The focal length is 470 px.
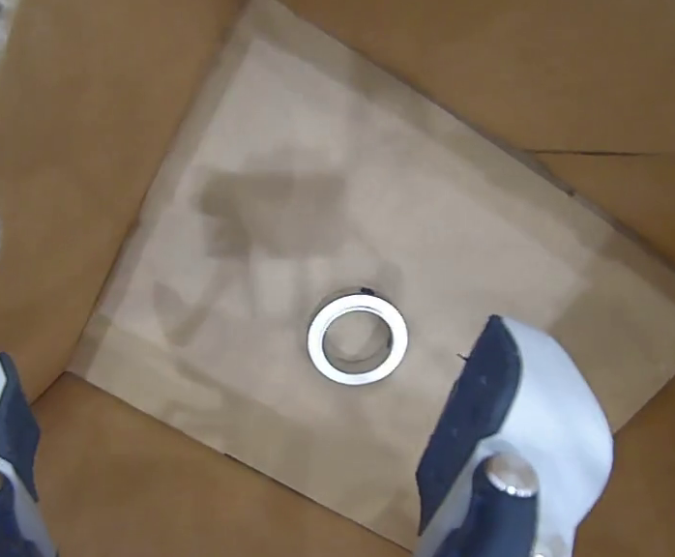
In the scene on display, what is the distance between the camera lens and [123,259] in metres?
0.225

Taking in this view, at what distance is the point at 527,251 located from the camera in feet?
0.805

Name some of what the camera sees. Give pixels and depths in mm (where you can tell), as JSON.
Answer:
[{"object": "box floor", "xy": [470, 247], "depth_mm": 242}, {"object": "small silver ring", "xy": [359, 342]}]

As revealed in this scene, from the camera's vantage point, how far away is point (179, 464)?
0.233m

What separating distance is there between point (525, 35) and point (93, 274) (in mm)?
181

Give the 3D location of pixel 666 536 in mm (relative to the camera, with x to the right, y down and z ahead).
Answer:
(154, 119, 221)

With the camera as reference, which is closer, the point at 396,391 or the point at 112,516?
the point at 112,516

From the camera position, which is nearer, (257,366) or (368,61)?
(368,61)

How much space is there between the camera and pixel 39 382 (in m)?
0.199

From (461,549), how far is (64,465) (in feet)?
0.632

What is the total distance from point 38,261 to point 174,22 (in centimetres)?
8.6

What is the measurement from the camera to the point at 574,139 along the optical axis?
175mm

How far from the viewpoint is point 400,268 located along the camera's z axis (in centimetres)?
24.0

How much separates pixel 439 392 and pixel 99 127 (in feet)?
0.692

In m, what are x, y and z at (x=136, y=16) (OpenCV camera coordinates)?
(-0.052, -0.068, 0.118)

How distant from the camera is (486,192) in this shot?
0.235 metres

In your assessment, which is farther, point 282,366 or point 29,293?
point 282,366

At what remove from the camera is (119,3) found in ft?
0.347
